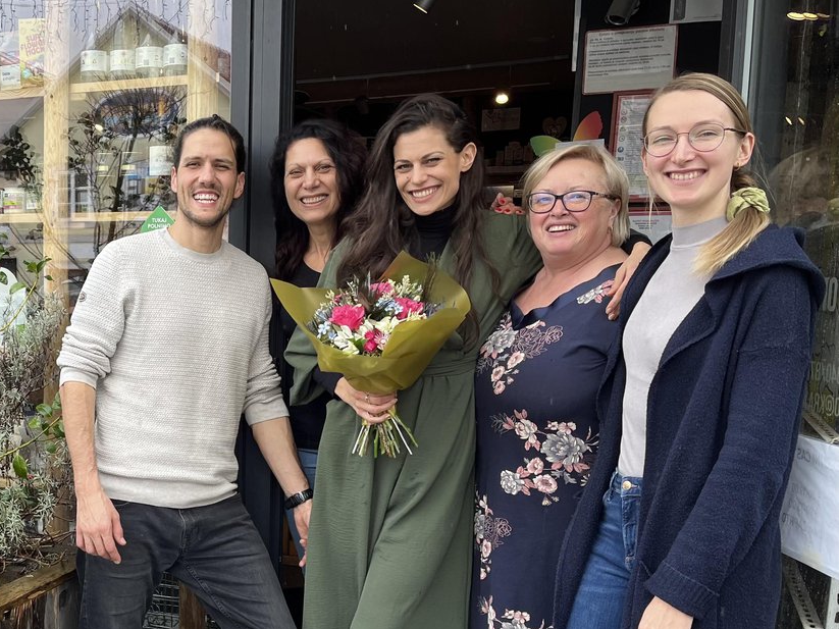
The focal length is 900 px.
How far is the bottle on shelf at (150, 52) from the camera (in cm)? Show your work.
Opposite edges: (149, 33), (149, 76)
Real span ≈ 14.7 cm
Span in the image = 76 - 33 = 43 px
Depth = focal length · real span / span in the image = 900 · 14.7 / 43 = 307.7 cm
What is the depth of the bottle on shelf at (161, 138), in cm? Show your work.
Opposite edges: (163, 96), (157, 179)
Real span ≈ 28.0 cm
Span in the image = √((163 - 157)² + (179 - 96)²) = 83 px
Depth = focal length · real span / span in the image = 900 · 28.0 / 83 = 303.6 cm
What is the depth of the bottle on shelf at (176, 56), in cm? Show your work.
Opposite edges: (176, 31), (176, 75)
Real span ≈ 14.5 cm
Span in the image = 75 - 31 = 44 px
Depth = focal length · real span / span in the image = 900 · 14.5 / 44 = 296.6 cm
